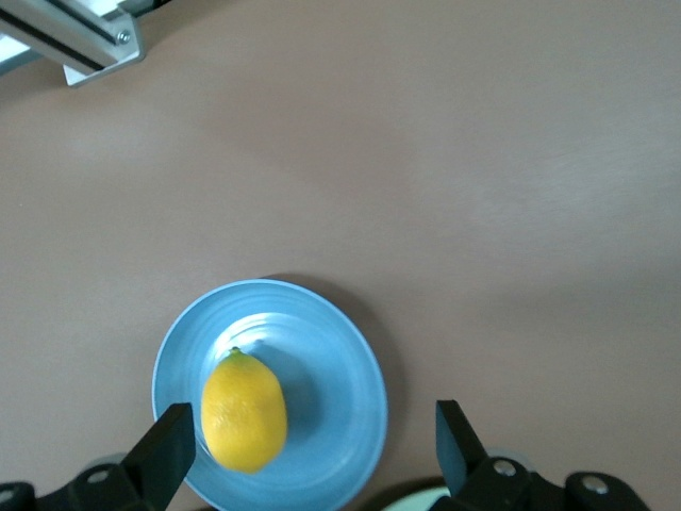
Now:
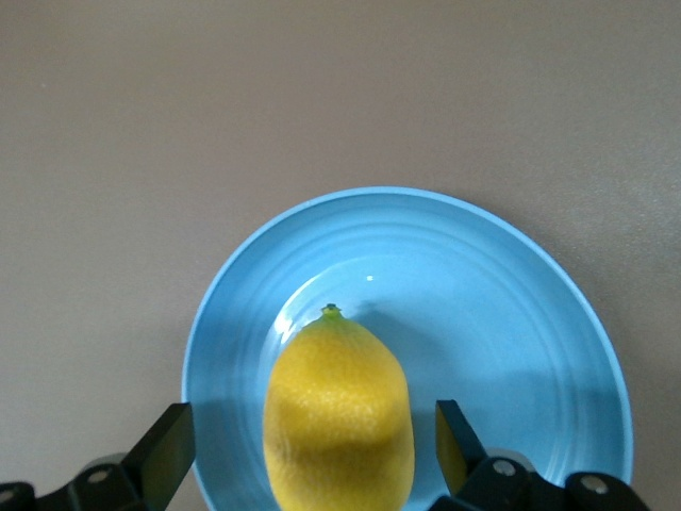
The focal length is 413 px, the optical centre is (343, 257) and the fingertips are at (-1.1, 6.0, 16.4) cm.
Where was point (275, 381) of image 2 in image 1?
[205, 391]
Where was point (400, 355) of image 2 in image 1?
[276, 368]
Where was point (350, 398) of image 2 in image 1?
[243, 399]
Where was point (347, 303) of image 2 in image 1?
[248, 341]
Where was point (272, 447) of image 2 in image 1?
[207, 421]
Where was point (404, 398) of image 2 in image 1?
[276, 394]
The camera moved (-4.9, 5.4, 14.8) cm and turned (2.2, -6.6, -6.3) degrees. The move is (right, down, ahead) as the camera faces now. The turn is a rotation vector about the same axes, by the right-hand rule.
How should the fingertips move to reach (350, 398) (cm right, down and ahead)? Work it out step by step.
Match in image 1: (243, 399)
Lens distortion: small
Without the rotation = (243, 399) rotated by (-2.2, 6.6, 6.3) degrees = (276, 404)
Parallax in x = 276 − 350 = -74 px
Pixels from centre = 276 − 343 = -67 px
Depth = (focal length × move right − pixels from centre × move ahead) ÷ parallax = (413 × (-4.9) − (-67) × 14.8) ÷ (-74) = (-2023.7 − (-991.6)) ÷ (-74) = -1032.1 ÷ (-74) = 13.9 cm
Right of the camera = (x − centre x) × depth ÷ focal length = (350 − 343) × 13.9 ÷ 413 = 0.2 cm
Down from the camera = (y − centre y) × depth ÷ focal length = (398 − 257) × 13.9 ÷ 413 = 4.7 cm
From the fingertips = (right, down, depth) − fingertips = (0.2, 4.7, 13.9) − (-1.1, 6.0, 16.4) = (1.3, -1.3, -2.5) cm
Between the fingers? maybe
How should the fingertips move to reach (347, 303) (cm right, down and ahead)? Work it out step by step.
Match in image 1: (248, 341)
Lens distortion: small
Without the rotation = (248, 341) rotated by (-2.2, 6.6, 6.3) degrees = (287, 347)
Parallax in x = 287 − 347 = -60 px
Pixels from centre = 287 − 343 = -56 px
Depth = (focal length × move right − pixels from centre × move ahead) ÷ parallax = (413 × (-4.9) − (-56) × 14.8) ÷ (-60) = (-2023.7 − (-828.8)) ÷ (-60) = -1194.9 ÷ (-60) = 19.9 cm
Right of the camera = (x − centre x) × depth ÷ focal length = (347 − 343) × 19.9 ÷ 413 = 0.2 cm
Down from the camera = (y − centre y) × depth ÷ focal length = (303 − 257) × 19.9 ÷ 413 = 2.2 cm
From the fingertips = (right, down, depth) − fingertips = (0.2, 2.2, 19.9) − (-1.1, 6.0, 16.4) = (1.3, -3.8, 3.5) cm
Between the fingers? no
